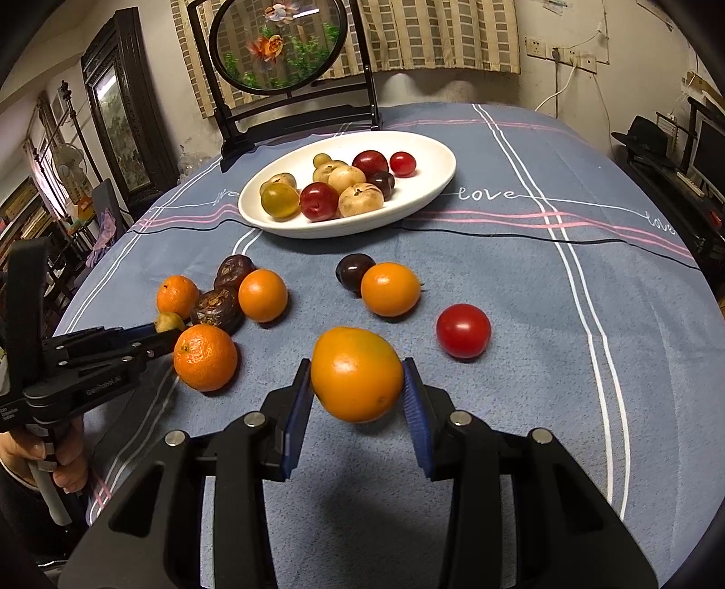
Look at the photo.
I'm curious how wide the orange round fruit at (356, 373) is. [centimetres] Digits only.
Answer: 4
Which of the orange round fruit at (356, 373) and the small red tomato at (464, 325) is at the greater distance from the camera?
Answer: small red tomato
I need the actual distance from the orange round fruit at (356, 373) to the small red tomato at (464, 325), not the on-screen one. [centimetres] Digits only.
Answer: 7
